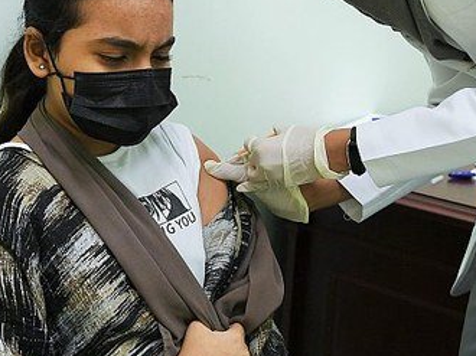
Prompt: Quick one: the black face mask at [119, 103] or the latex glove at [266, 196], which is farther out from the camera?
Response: the latex glove

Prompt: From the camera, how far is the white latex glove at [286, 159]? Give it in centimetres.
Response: about 147 centimetres

